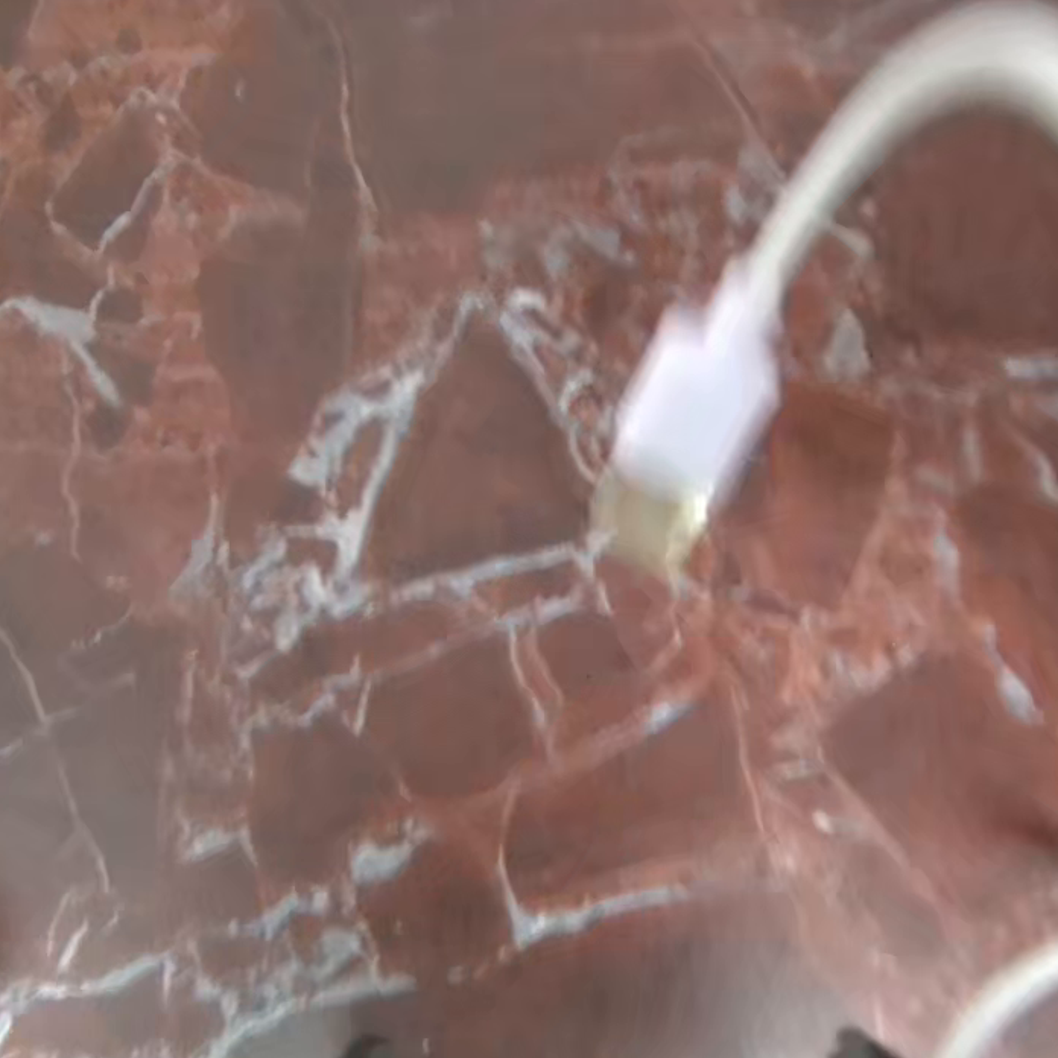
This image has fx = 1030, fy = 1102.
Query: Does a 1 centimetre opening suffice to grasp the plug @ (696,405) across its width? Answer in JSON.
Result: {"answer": false}
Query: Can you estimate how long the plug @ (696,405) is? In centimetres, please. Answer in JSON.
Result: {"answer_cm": 4.3}
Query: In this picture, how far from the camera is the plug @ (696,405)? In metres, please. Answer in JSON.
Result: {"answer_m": 0.157}
